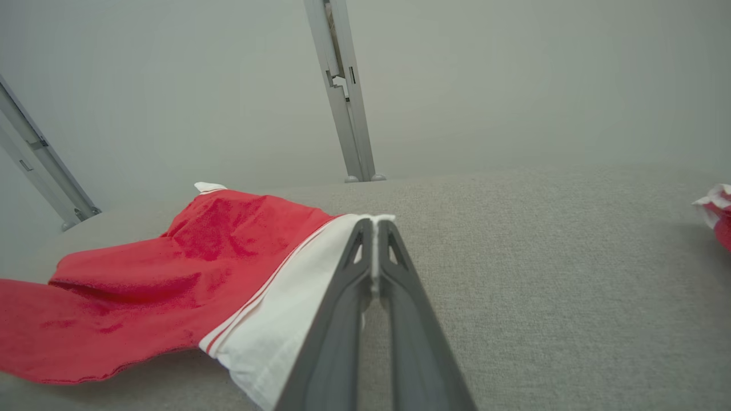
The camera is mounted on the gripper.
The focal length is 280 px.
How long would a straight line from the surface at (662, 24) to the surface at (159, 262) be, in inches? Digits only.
34.4
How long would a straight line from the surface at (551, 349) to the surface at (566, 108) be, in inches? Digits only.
22.6
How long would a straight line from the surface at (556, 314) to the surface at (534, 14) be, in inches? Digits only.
21.8
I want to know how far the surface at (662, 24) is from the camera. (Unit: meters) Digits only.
0.475
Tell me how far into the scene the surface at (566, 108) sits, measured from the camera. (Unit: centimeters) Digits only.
57.3
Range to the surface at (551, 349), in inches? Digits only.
6.9
